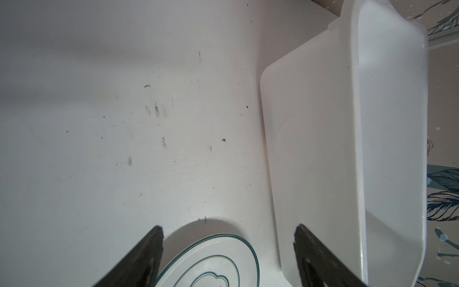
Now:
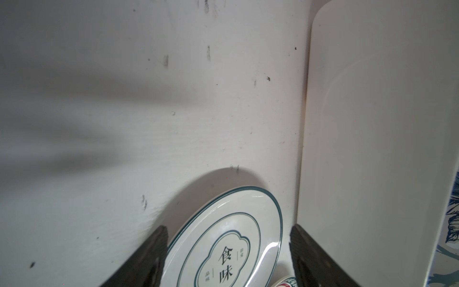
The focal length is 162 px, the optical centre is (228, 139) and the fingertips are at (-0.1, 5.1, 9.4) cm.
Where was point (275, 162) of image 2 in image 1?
[244, 204]
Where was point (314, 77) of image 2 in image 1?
[268, 126]
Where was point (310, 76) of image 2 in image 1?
[266, 124]
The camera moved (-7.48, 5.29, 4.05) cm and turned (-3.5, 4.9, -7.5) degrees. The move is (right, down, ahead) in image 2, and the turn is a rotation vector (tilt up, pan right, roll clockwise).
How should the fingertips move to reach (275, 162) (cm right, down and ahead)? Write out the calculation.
Same point in image 1: (244, 204)
Lens distortion: small
With the camera's turn undone = (244, 204) rotated by (3.5, -4.9, 7.5) degrees = (222, 193)
Shift in x = 222 - 275 = -53 px
Pixels from centre = 222 - 228 = -6 px
Depth = (focal length × move right - pixels from centre × move ahead) / shift = (162 × (-7.48) - (-6) × 4.05) / (-53) = (-1211.76 - (-24.3)) / (-53) = -1187.46 / (-53) = 22.4 cm
Right of the camera ≈ 6.5 cm
Down from the camera ≈ 3.0 cm
Offset = (right, down, depth) - fingertips = (6.5, 3.0, 22.4) - (-0.1, 5.1, 9.4) = (6.6, -2.1, 13.0) cm
If I closed now, would that point be between the fingertips? no
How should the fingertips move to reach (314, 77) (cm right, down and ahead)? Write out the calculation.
Same point in image 1: (268, 126)
Lens distortion: small
With the camera's turn undone = (268, 126) rotated by (3.5, -4.9, 7.5) degrees = (256, 121)
Shift in x = 256 - 314 = -58 px
Pixels from centre = 256 - 228 = 28 px
Depth = (focal length × move right - pixels from centre × move ahead) / shift = (162 × (-7.48) - 28 × 4.05) / (-58) = (-1211.76 - 113.4) / (-58) = -1325.16 / (-58) = 22.8 cm
Right of the camera ≈ 12.1 cm
Down from the camera ≈ -8.2 cm
Offset = (right, down, depth) - fingertips = (12.1, -8.2, 22.8) - (-0.1, 5.1, 9.4) = (12.2, -13.3, 13.4) cm
If I closed now, would that point be between the fingertips? no
